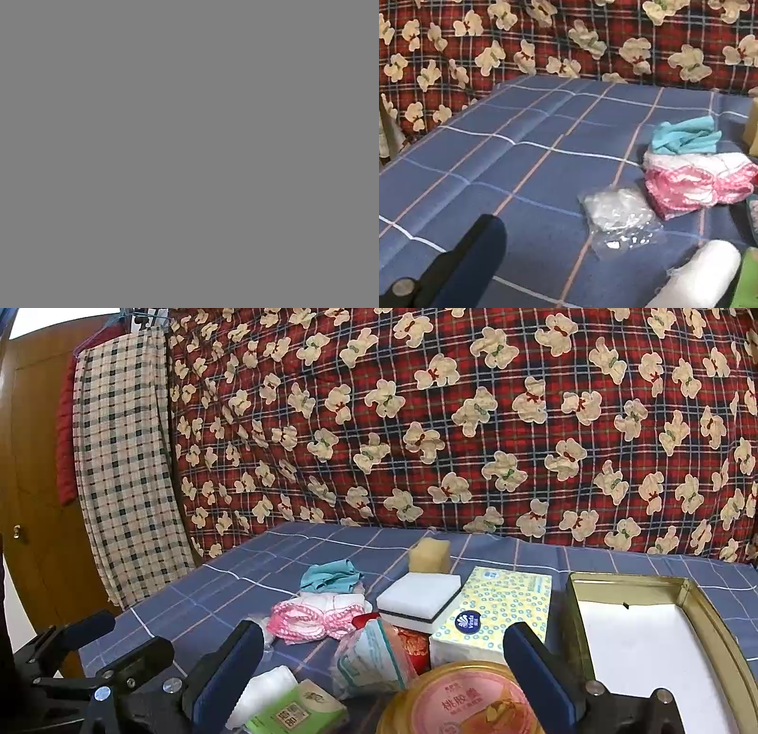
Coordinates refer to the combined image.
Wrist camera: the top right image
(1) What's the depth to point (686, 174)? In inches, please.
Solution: I'd estimate 10.0 in.
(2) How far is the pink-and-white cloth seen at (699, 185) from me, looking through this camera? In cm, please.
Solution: 24.8 cm, roughly.
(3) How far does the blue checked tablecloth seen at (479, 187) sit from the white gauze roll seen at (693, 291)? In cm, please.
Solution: Close to 22.6 cm.
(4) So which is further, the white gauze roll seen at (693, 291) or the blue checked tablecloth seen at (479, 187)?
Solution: I think the blue checked tablecloth.
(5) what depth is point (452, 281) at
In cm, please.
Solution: I'd estimate 7.8 cm.
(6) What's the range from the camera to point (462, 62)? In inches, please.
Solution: I'd say 27.7 in.
